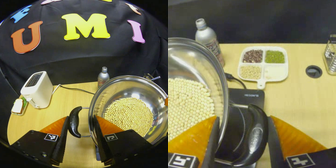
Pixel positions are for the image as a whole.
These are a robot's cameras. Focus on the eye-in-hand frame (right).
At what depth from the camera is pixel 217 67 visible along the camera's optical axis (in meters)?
0.189

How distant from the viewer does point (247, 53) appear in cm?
52.5

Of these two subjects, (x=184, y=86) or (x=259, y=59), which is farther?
(x=259, y=59)

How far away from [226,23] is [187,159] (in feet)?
2.153

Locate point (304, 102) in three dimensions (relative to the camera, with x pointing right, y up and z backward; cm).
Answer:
(14.2, -6.0, -38.7)

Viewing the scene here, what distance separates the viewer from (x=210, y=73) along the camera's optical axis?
220mm

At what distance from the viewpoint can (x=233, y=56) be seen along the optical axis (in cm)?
53.8

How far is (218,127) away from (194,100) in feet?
0.359

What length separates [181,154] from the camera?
0.079 meters

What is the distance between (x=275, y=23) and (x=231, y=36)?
220 mm

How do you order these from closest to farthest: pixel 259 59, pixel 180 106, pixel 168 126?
pixel 168 126, pixel 180 106, pixel 259 59

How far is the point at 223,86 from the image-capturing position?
17.2cm

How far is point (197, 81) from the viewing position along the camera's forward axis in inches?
9.73

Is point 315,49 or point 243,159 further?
point 315,49

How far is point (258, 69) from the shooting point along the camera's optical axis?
467 millimetres

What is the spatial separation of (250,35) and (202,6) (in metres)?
0.268

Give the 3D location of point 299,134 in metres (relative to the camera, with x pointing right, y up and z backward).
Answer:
(0.041, -0.050, -0.116)
